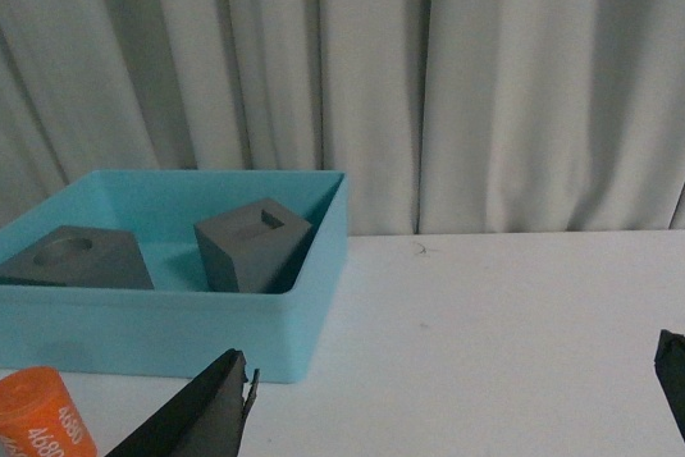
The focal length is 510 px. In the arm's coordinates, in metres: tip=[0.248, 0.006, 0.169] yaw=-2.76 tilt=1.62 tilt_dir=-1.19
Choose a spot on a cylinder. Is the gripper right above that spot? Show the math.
Cylinder: at (36, 429)
Where the gripper would land: below the image
Offset right in the image: about -0.248 m
Offset up in the image: about 0.158 m
Image right, in the arm's axes = (cos(yaw), sin(yaw)) = (cos(-2.76), sin(-2.76)) = (-0.928, -0.372)
Image up, in the arm's axes = (-sin(yaw), cos(yaw)) = (0.372, -0.928)
Move = offset right * image right + offset up * image up = -0.248 * (-0.928, -0.372) + 0.158 * (0.372, -0.928) = (0.289, -0.054) m
Target = tip + move = (0.248, 0.006) + (0.289, -0.054) = (0.537, -0.048) m
Distance to move = sqrt(0.289^2 + (-0.054)^2) = 0.294 m
Lined up (within 0.02 m)? 0.294 >= 0.02, so no
